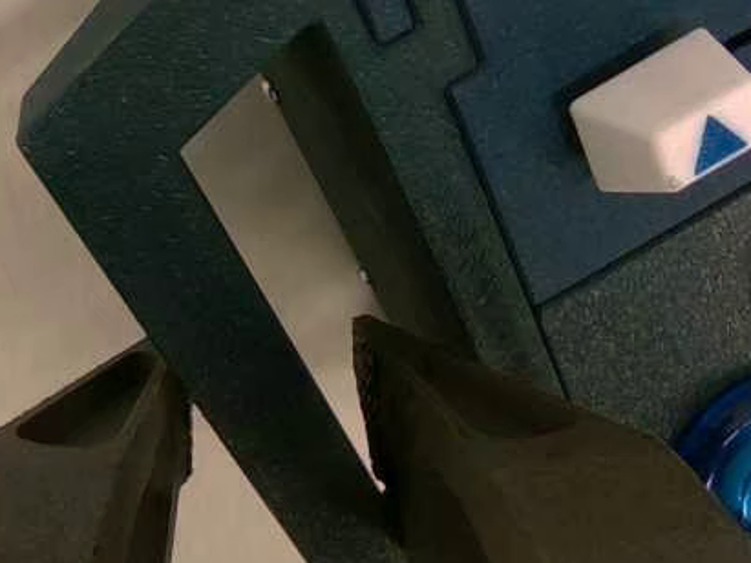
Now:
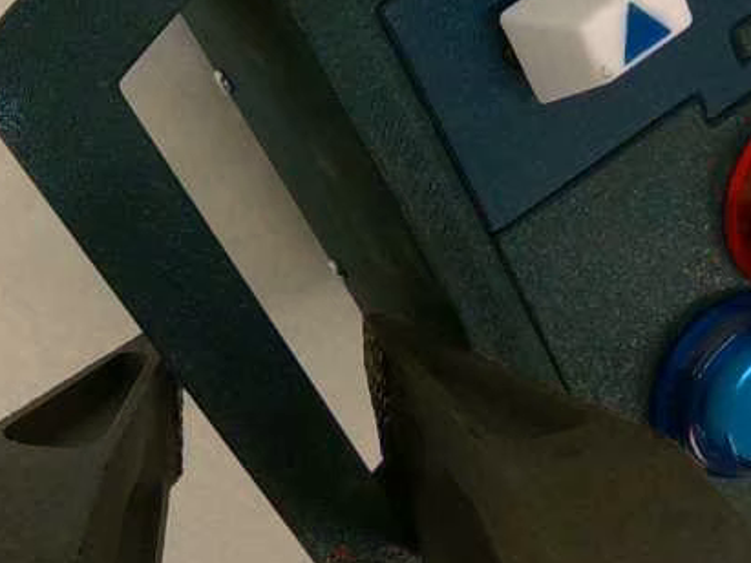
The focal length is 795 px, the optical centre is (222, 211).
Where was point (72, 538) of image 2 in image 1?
on the gripper
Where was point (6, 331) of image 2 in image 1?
hidden
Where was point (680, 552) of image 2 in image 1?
on the gripper
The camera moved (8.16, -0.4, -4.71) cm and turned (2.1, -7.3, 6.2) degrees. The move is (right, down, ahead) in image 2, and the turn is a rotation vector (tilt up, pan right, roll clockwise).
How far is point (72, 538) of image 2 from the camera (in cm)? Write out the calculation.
Same point in image 1: it moves with the camera, so can't triangulate
Depth ≈ 7.1 cm
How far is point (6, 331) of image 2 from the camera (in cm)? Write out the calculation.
Same point in image 1: hidden, so can't triangulate
Depth ≈ 24.2 cm
